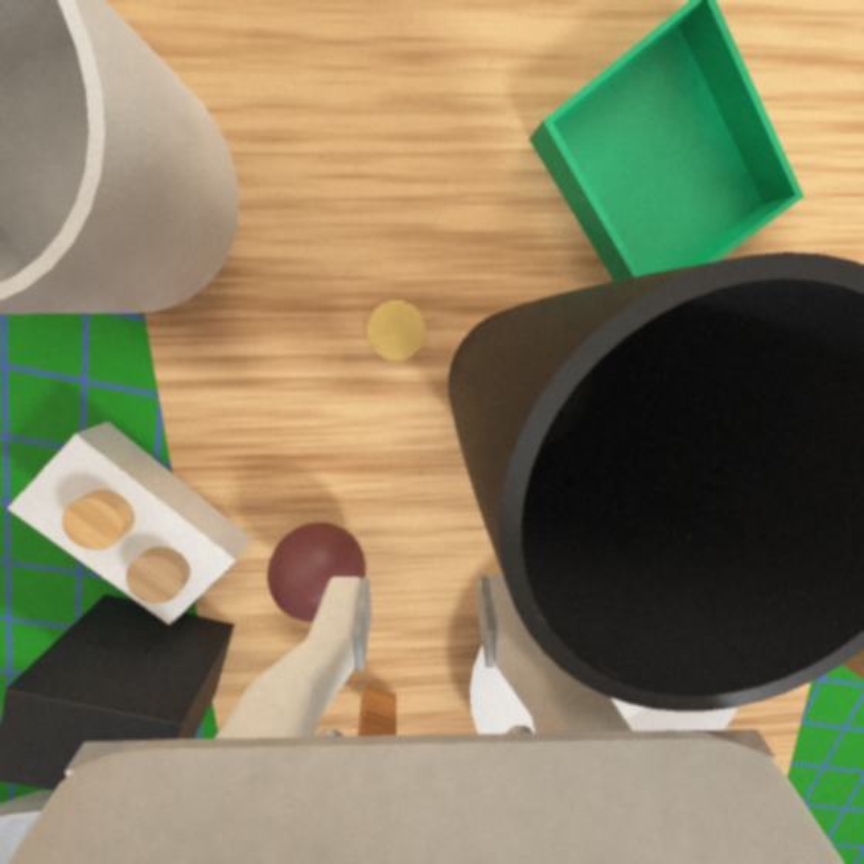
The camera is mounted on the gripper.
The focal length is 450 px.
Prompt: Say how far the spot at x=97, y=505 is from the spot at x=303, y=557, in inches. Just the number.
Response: 3

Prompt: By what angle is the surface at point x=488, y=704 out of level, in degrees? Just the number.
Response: 18

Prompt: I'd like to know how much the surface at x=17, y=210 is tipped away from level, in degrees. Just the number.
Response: 0

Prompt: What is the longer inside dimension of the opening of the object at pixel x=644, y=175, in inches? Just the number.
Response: 3

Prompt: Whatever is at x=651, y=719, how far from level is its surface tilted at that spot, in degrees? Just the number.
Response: 30

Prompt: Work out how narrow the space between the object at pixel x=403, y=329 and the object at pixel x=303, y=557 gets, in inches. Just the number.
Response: 3

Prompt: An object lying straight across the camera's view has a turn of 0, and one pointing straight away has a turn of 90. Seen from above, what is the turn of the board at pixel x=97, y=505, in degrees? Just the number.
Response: 47

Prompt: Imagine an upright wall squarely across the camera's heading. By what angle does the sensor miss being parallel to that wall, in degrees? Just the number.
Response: 75

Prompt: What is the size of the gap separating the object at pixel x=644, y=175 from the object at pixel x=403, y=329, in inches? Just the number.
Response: 3

